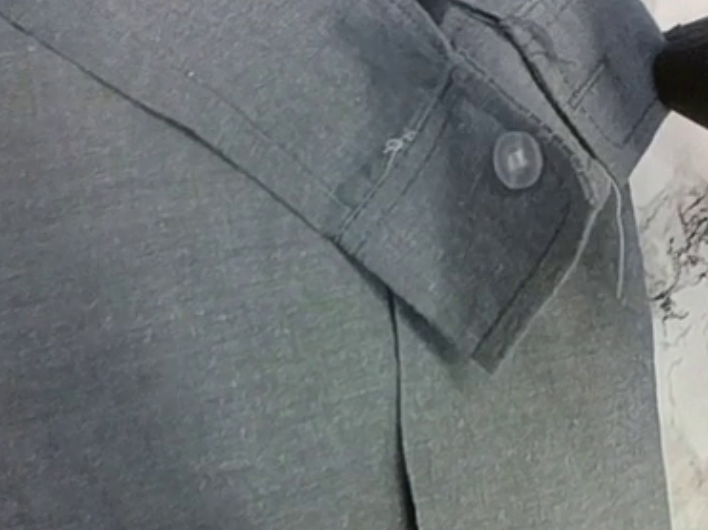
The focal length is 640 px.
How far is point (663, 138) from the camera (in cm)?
22.1
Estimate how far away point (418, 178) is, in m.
0.156
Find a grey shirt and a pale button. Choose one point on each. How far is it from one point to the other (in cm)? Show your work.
Grey shirt: at (214, 355), depth ≈ 13.6 cm
Pale button: at (516, 151), depth ≈ 15.2 cm
Gap across the image ≈ 8.3 cm
Depth gap = 15.2 − 13.6 = 1.6 cm
Distance = √(gap across the image² + depth gap²) = √(8.3² + 1.6²) = 8.5 cm
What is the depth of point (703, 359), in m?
0.220
